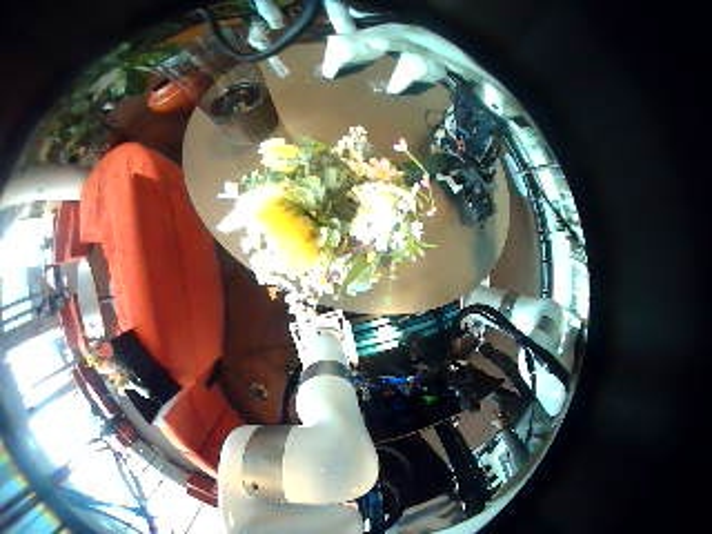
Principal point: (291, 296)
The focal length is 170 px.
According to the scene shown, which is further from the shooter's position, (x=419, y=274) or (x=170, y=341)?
(x=170, y=341)

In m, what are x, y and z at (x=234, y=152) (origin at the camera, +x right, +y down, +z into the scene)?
(-0.115, -0.300, 0.266)

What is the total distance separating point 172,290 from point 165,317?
13.1 centimetres

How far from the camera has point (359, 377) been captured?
403mm

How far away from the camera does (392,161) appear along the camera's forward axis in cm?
22.5

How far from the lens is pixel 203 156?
0.905ft

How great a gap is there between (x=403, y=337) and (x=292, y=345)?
2.754 ft

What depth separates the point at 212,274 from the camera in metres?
1.021

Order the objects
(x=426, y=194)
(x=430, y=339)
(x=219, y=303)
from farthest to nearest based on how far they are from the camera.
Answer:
(x=219, y=303), (x=430, y=339), (x=426, y=194)

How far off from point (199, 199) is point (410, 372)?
63.0cm

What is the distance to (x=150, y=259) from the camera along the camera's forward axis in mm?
564

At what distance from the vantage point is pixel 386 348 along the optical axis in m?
0.373

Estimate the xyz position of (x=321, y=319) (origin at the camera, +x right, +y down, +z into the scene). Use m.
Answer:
(0.071, 0.053, 0.372)

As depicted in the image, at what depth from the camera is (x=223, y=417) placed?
1.236 meters

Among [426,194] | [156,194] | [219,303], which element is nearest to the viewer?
[426,194]

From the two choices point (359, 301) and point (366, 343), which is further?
point (366, 343)

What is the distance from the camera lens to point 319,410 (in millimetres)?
168

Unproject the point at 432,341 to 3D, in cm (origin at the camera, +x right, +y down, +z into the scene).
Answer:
(37.7, 12.0, 34.6)

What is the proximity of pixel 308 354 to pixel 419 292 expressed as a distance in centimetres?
25.1

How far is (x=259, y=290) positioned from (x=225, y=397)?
1073 millimetres

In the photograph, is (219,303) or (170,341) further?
(219,303)

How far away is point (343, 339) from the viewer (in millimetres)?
373

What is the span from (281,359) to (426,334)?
970mm
